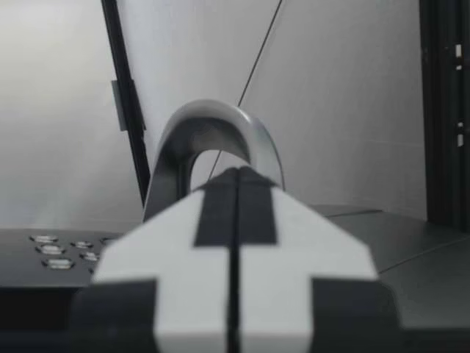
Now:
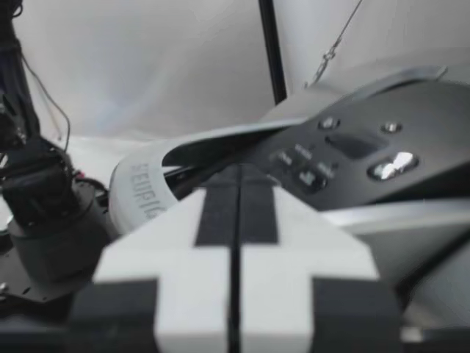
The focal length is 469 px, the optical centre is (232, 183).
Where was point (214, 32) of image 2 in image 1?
[86, 197]
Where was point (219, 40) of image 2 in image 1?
[91, 204]
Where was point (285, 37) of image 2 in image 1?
hidden
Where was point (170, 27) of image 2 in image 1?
[40, 192]
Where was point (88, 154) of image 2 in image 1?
out of view
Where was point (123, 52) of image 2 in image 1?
out of view
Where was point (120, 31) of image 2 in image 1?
out of view
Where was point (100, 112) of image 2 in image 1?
out of view
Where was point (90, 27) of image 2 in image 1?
out of view
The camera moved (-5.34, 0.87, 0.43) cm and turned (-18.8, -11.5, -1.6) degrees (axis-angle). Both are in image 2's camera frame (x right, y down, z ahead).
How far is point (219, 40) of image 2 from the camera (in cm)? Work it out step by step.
Match in image 1: (91, 204)
Lens distortion: small
With the camera's turn undone = (91, 204) rotated by (18.8, 11.5, 1.6) degrees = (188, 45)
Shift in x = 188 - 219 = -31 px
Pixels from centre = 188 - 232 = -44 px
Depth = (focal length * move right - pixels from centre * move ahead) / shift = (469 * (-5.34) - (-44) * 0.43) / (-31) = (-2504.46 - (-18.92)) / (-31) = -2485.54 / (-31) = 80.2 cm
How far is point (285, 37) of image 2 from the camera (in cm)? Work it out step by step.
Match in image 1: hidden, so can't triangulate
Depth: about 75.7 cm
